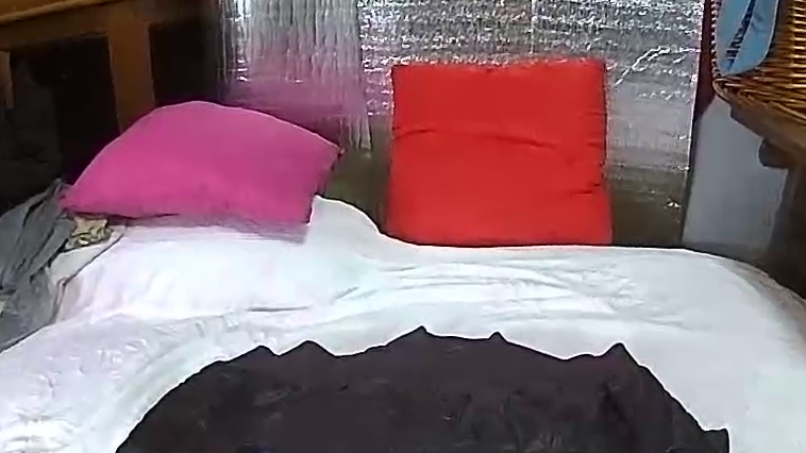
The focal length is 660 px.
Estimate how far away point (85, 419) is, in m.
0.61
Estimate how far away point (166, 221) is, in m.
0.94
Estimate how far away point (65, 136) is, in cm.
107.3
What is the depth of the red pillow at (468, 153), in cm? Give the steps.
Real span ≈ 39.5 cm
Endpoints: (391, 155), (605, 151)
Span in the image = √((605 - 391)² + (155 - 151)²) = 214 px
Distance from the camera = focal length × real span / span in the image = 660 × 39.5 / 214 = 121.8 cm
